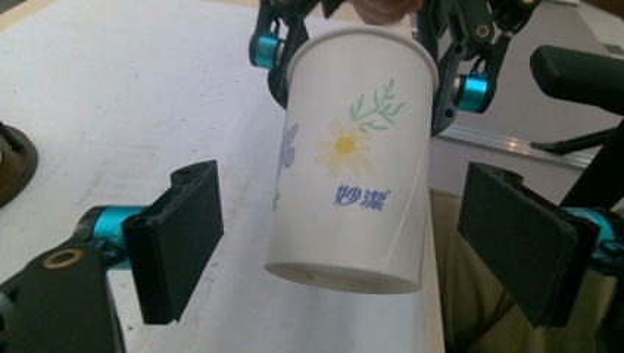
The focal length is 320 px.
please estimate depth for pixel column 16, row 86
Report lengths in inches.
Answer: 12.9 inches
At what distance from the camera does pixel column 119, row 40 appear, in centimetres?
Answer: 39.7 centimetres
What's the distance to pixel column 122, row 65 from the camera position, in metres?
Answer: 0.363 metres
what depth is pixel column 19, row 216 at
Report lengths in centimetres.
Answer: 23.3 centimetres
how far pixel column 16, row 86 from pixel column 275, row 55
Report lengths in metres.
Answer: 0.339 metres
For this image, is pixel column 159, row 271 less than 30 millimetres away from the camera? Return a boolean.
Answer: false
